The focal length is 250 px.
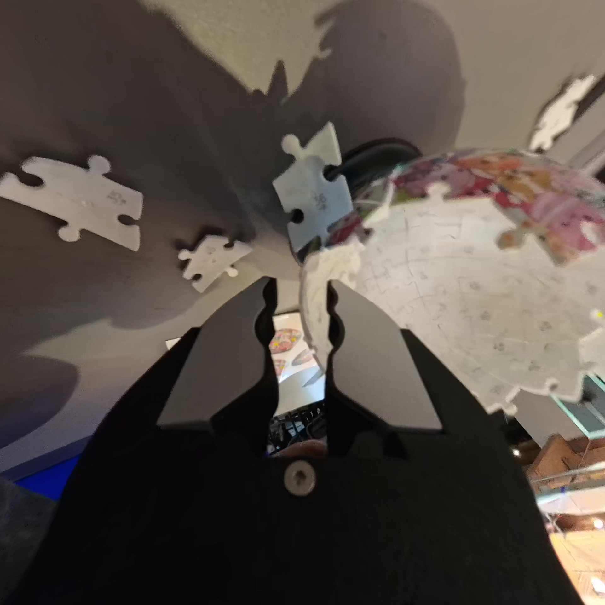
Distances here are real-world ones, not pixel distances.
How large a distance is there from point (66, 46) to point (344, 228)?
0.282ft

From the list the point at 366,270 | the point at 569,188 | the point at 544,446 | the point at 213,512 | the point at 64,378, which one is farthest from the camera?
the point at 544,446

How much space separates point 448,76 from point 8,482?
33.6 centimetres

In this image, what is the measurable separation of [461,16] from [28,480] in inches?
17.55

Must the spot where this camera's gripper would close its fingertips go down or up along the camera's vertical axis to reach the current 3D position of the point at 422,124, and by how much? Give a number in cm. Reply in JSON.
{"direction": "up", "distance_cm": 7.7}

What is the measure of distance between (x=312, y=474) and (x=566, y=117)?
0.25 meters

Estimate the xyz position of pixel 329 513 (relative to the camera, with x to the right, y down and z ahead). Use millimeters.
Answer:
(5, 37, 45)

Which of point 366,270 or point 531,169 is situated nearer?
point 531,169

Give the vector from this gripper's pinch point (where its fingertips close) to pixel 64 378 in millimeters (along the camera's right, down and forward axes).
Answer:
(-147, 57, 14)

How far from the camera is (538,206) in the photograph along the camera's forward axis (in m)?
0.06

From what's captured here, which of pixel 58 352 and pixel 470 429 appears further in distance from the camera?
pixel 58 352

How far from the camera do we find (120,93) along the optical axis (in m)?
0.07

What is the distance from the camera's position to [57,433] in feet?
0.66

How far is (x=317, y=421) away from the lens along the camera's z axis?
9.203ft

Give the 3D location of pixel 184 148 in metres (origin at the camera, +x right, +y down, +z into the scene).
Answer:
(-0.042, -0.055, 0.090)

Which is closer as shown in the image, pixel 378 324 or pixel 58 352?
pixel 378 324

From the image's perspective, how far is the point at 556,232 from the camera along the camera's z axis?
2.37 inches

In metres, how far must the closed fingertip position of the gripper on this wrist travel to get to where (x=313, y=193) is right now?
0.06

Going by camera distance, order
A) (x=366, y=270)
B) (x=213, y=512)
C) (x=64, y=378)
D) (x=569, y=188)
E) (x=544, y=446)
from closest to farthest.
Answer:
1. (x=213, y=512)
2. (x=569, y=188)
3. (x=366, y=270)
4. (x=64, y=378)
5. (x=544, y=446)

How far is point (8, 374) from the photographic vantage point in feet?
0.45

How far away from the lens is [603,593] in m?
2.95

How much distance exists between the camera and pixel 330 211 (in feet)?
0.30

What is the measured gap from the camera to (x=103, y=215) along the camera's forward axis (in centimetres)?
9.4

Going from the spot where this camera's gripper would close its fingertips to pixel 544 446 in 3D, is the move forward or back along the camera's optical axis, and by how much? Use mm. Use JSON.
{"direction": "forward", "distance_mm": 4713}

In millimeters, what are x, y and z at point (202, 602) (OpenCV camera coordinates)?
(-14, 43, 36)

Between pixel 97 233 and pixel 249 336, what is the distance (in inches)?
2.85

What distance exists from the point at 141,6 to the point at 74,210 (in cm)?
6.3
